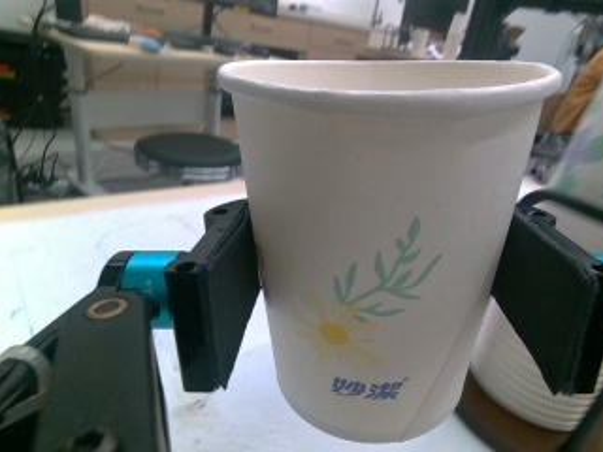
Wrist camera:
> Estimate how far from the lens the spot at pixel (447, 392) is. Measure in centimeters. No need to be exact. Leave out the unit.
10
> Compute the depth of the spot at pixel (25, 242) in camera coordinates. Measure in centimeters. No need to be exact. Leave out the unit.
31
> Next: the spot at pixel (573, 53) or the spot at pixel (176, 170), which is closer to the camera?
spot at pixel (176, 170)
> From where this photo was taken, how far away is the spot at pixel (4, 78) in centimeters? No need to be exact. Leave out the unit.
198
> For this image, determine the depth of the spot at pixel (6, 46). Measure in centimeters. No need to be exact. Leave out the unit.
194
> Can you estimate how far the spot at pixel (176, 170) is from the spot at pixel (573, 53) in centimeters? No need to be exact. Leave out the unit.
370
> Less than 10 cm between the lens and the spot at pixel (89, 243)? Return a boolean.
False
